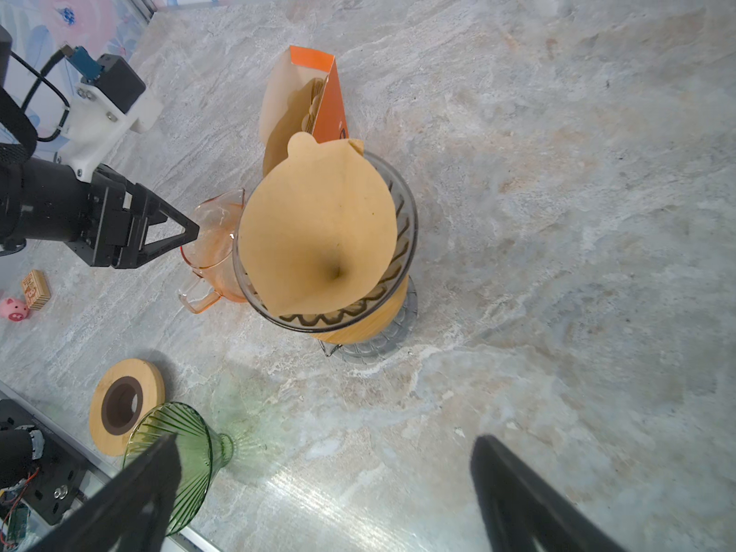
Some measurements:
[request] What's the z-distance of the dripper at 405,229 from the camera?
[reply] Approximately 17.2 centimetres.
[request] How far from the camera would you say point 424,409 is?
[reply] Approximately 30.0 centimetres.
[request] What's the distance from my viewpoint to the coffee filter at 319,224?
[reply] Approximately 21.7 centimetres.
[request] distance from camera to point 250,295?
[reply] Approximately 17.0 centimetres.
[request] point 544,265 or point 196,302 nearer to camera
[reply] Point 544,265.
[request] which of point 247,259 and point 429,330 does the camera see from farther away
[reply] Point 429,330.
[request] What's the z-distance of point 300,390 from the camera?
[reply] Approximately 32.3 centimetres.
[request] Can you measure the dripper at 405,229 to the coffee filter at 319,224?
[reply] Approximately 7.1 centimetres.
